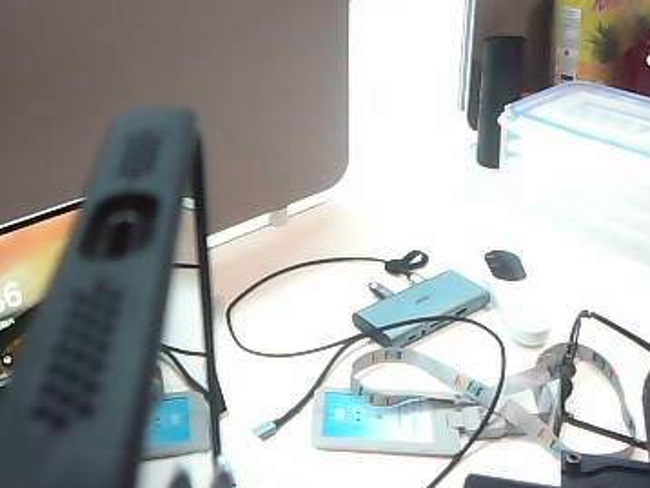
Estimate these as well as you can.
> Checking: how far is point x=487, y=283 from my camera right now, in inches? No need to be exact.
32 in
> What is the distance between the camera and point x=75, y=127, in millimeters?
716 mm
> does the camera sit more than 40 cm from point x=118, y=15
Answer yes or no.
yes
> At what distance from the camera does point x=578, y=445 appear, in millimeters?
634 mm
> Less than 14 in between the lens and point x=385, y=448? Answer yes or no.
no
